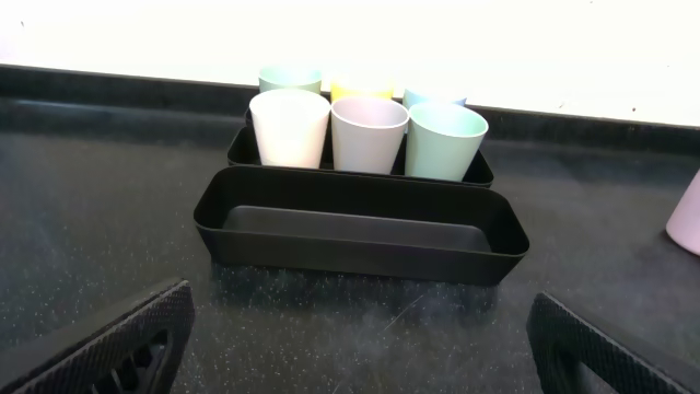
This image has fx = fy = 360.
**Depth of the empty black tray at (361, 223) from the viewer, in m?**
Roughly 0.367 meters.

**Who's farther from the camera here, the spot at (153, 47) or the spot at (16, 364)?**
The spot at (153, 47).

**Give me the range from the camera to the spot at (527, 368). (in m)**
Roughly 0.260 meters.

